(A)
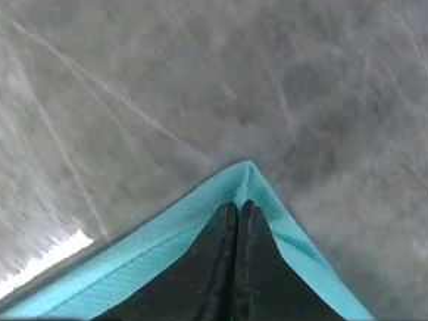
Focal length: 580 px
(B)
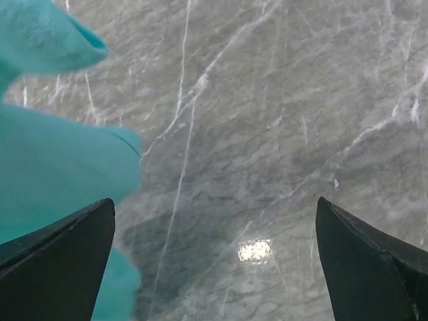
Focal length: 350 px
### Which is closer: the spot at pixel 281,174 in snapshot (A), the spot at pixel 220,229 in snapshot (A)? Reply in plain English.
Between the spot at pixel 220,229 in snapshot (A) and the spot at pixel 281,174 in snapshot (A), the nearer to the camera turns out to be the spot at pixel 220,229 in snapshot (A).

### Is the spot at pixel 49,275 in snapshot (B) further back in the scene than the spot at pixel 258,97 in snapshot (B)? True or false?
false

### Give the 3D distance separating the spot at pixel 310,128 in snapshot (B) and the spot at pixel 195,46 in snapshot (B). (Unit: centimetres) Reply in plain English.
The Euclidean distance from the spot at pixel 310,128 in snapshot (B) to the spot at pixel 195,46 in snapshot (B) measures 17.6 centimeters.

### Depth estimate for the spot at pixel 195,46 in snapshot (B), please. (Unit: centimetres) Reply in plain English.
The range from the camera to the spot at pixel 195,46 in snapshot (B) is 41.8 centimeters.

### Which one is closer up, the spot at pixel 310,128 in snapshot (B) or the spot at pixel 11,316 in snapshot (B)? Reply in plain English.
The spot at pixel 310,128 in snapshot (B) and the spot at pixel 11,316 in snapshot (B) differ in depth, and the closer of them is the spot at pixel 11,316 in snapshot (B).

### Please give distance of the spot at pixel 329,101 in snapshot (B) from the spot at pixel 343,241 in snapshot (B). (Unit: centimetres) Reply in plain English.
The real-world distance between the spot at pixel 329,101 in snapshot (B) and the spot at pixel 343,241 in snapshot (B) is approximately 24.6 centimeters.

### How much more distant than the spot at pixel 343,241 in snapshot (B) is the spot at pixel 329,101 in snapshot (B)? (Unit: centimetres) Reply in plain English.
Taking the spot at pixel 343,241 in snapshot (B) as the reference, the spot at pixel 329,101 in snapshot (B) is farther away by 22.1 centimeters.

